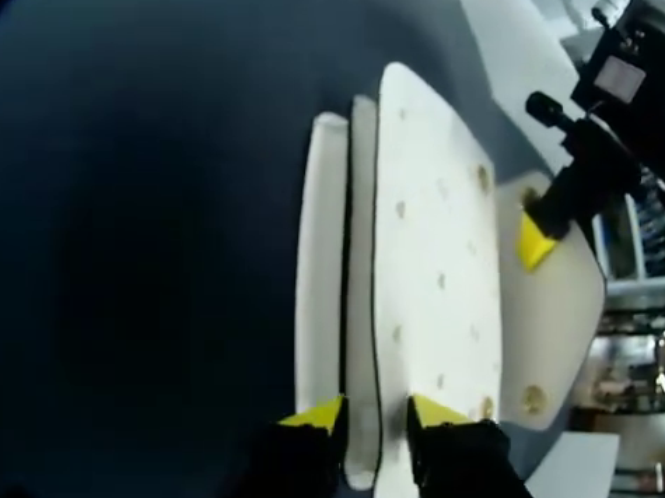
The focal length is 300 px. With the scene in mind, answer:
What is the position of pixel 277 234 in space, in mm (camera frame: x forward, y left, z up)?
(143, 27, 7)

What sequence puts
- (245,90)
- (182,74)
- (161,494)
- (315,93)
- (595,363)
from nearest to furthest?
1. (161,494)
2. (182,74)
3. (245,90)
4. (315,93)
5. (595,363)

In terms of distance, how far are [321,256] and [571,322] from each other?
0.160 meters

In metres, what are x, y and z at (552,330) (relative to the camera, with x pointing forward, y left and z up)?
(0.151, -0.144, -0.051)

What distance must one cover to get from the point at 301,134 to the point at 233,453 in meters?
0.167

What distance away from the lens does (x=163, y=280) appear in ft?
0.359

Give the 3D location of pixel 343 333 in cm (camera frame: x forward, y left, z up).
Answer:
(14.7, -0.5, -4.3)

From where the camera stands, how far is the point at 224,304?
123 mm

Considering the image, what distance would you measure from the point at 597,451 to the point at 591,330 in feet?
1.581

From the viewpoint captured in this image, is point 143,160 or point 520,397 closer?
point 143,160

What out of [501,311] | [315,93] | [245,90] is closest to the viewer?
[245,90]

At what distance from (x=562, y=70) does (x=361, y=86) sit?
0.331 m

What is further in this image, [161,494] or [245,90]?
[245,90]

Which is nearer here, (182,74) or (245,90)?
(182,74)

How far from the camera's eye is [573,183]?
0.433 ft

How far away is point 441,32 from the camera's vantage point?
316 millimetres

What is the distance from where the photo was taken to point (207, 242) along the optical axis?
123 millimetres

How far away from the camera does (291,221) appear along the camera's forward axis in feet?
0.487

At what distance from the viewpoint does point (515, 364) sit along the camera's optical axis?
0.566 feet

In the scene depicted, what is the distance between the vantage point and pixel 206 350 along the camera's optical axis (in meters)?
0.114

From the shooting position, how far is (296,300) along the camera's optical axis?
0.142 metres

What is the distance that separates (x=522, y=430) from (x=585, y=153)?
1.138 ft
